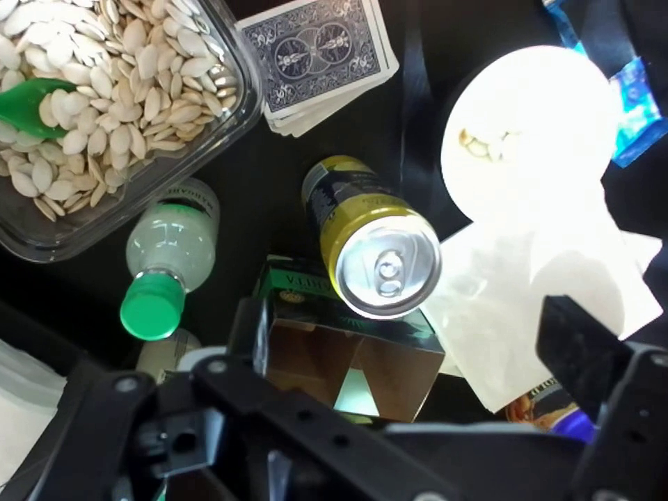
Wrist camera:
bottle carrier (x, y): <306, 355>
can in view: yes
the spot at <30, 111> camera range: 28.7 centimetres
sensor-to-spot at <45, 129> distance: 29.6 centimetres
